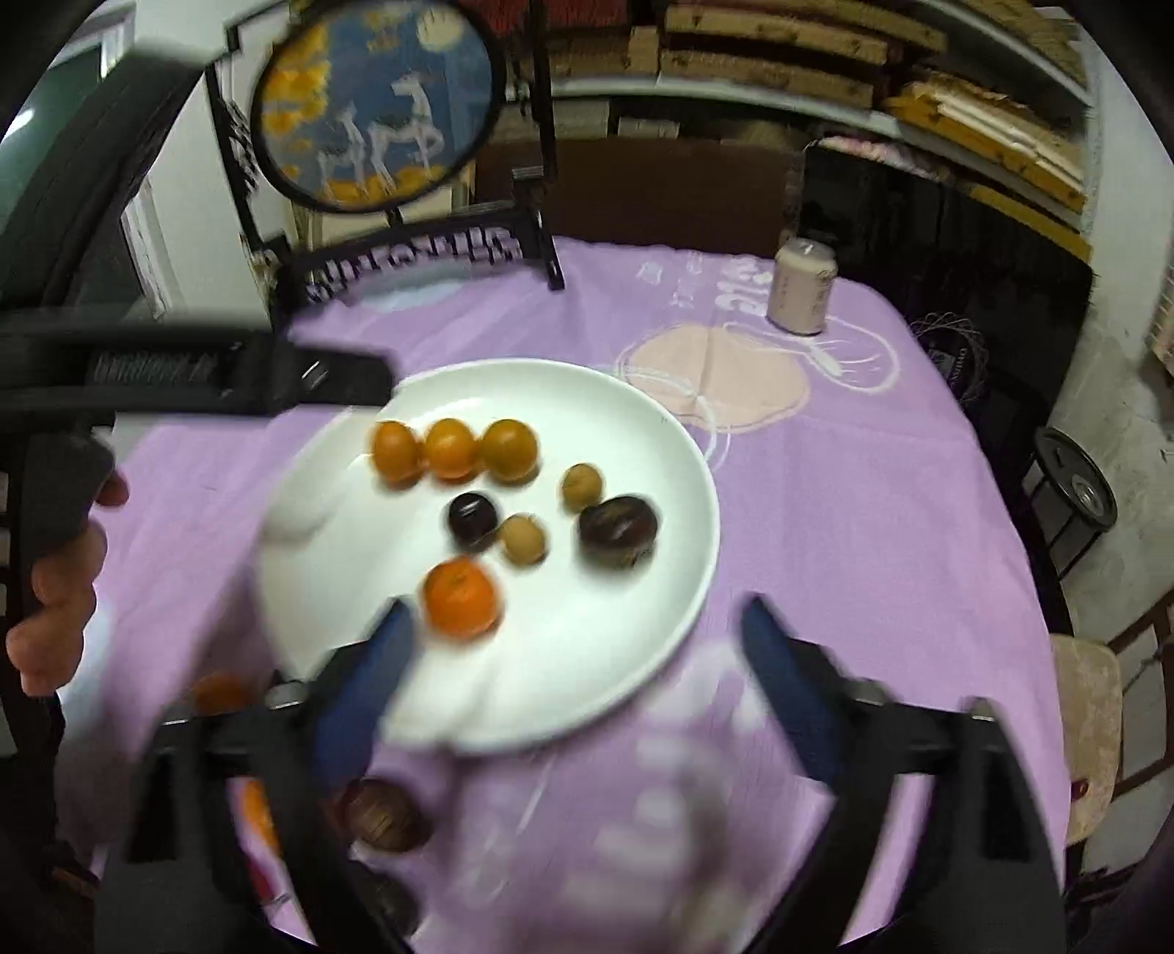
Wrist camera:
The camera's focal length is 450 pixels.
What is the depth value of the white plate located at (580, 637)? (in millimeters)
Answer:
203
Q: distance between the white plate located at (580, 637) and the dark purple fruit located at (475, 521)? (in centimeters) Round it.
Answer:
8
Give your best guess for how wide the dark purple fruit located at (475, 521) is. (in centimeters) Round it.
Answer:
3
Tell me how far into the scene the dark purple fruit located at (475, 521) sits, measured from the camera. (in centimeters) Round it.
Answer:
23
